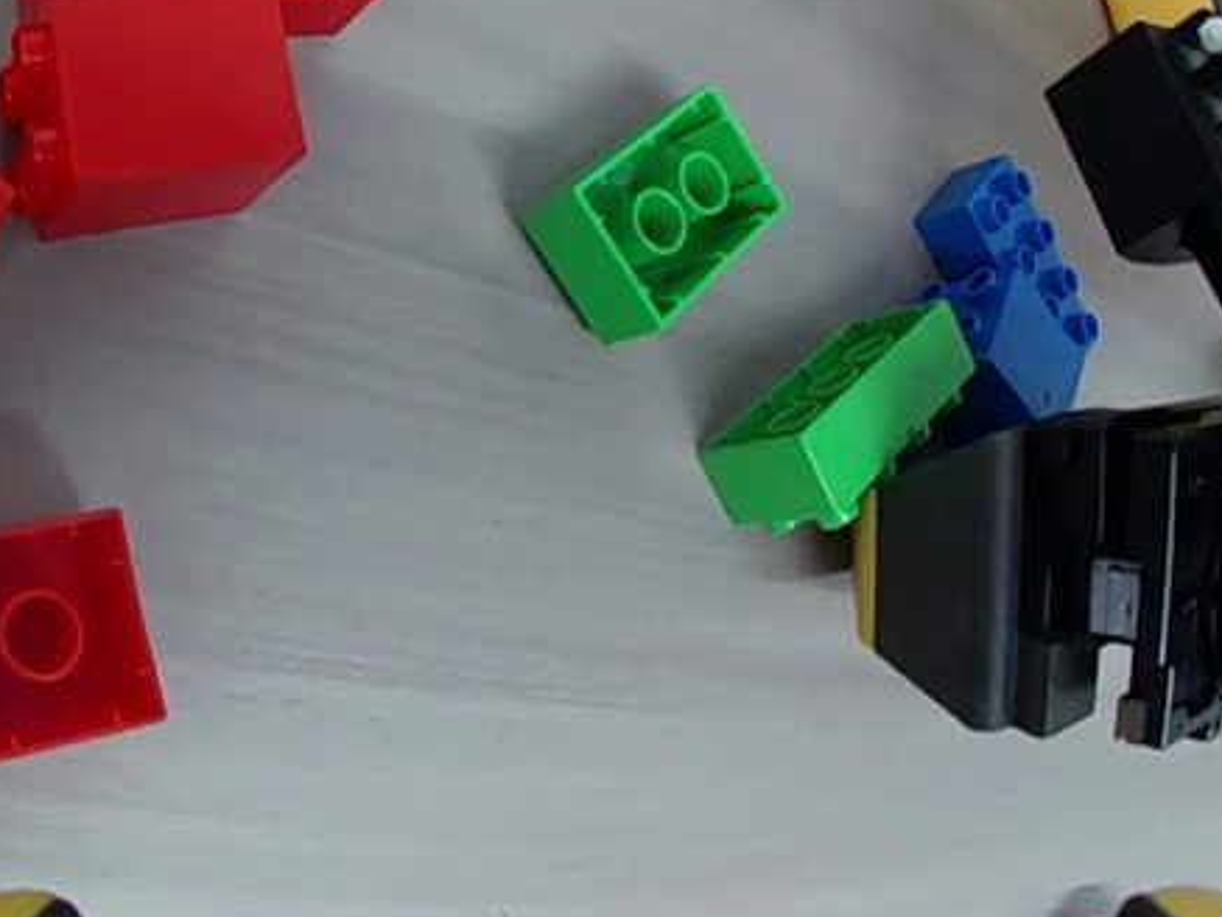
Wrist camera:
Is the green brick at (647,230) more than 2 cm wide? yes
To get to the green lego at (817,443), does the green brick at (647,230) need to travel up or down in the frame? down
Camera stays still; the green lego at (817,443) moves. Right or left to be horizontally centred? left
